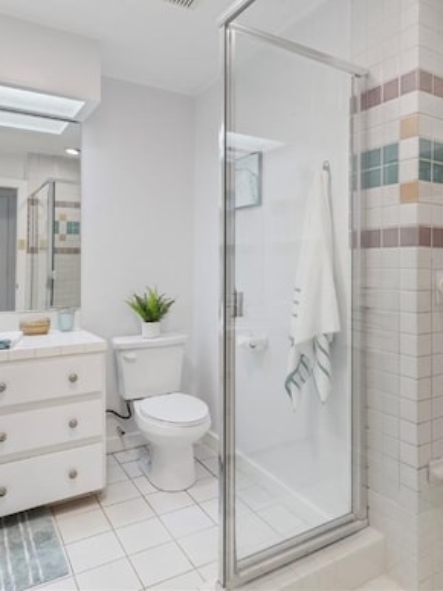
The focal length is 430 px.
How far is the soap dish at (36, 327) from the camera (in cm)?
227.1
